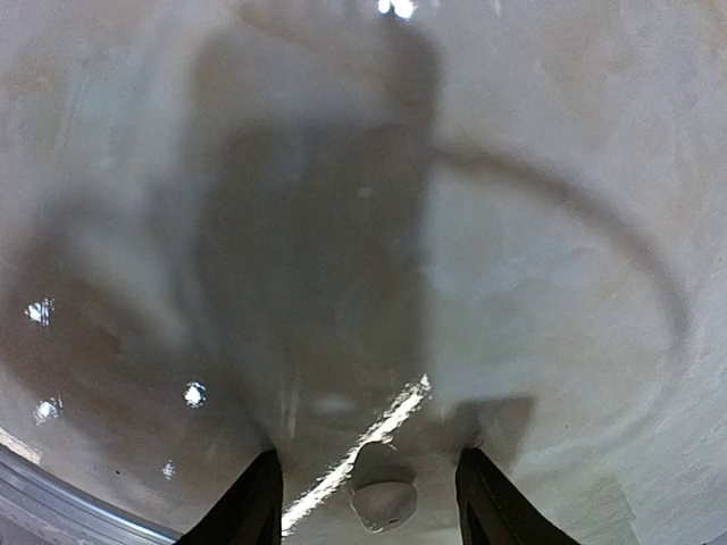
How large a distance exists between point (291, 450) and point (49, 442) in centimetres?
9.3

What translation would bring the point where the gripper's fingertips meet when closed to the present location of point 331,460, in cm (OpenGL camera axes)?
(-1.0, 0.2, -0.1)

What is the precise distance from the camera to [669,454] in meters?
0.115

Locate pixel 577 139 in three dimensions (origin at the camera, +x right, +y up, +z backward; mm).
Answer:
(37, 23, -57)

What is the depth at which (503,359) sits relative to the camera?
0.261ft

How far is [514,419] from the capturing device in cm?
9.0

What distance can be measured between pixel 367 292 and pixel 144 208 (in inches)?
1.70

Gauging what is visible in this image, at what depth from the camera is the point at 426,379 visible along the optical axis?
0.266ft

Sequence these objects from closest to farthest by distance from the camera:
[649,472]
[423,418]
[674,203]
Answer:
[674,203], [423,418], [649,472]

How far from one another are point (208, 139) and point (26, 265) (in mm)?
55

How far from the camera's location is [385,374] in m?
0.080

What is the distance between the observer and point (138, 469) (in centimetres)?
9.9

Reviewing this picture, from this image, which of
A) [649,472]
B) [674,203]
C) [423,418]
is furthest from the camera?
[649,472]

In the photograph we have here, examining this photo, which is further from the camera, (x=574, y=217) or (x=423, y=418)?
(x=423, y=418)

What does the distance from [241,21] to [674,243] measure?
0.095 metres

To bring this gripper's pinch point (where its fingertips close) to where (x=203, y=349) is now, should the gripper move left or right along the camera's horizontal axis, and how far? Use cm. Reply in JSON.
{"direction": "left", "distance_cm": 3.5}

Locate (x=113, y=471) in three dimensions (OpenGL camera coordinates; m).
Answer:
(-0.087, -0.069, -0.101)

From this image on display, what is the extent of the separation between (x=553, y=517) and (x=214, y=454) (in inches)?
5.40

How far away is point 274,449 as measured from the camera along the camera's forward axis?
0.092 m

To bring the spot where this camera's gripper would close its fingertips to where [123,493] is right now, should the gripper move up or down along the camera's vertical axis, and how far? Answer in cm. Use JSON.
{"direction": "down", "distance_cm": 3.1}

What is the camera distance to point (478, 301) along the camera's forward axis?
72 mm

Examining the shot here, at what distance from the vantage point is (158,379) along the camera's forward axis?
7.9cm

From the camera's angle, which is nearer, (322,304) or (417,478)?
(322,304)

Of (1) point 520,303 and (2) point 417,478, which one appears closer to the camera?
(1) point 520,303

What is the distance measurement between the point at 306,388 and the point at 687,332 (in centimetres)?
10.3

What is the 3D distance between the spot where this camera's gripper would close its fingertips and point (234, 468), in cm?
3.9

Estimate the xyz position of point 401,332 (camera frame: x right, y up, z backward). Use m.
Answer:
(0.007, -0.012, -0.075)
